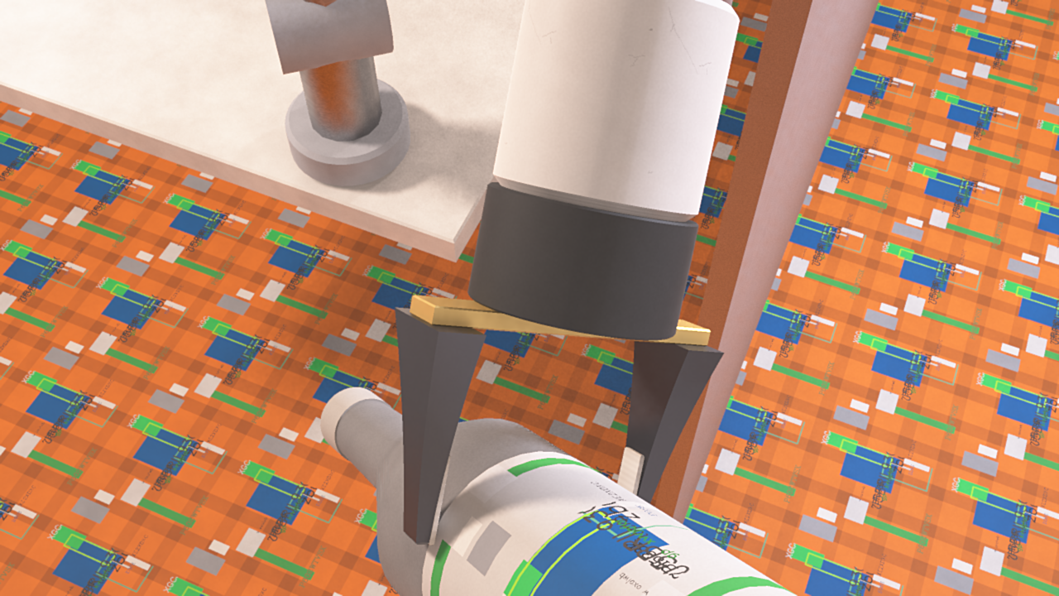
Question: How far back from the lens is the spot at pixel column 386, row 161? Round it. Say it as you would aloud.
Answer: Thirty-seven inches

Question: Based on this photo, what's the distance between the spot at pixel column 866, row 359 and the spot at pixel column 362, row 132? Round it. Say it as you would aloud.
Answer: Thirty-nine inches

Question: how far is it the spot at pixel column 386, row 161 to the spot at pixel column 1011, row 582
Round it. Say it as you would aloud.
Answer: Forty-one inches

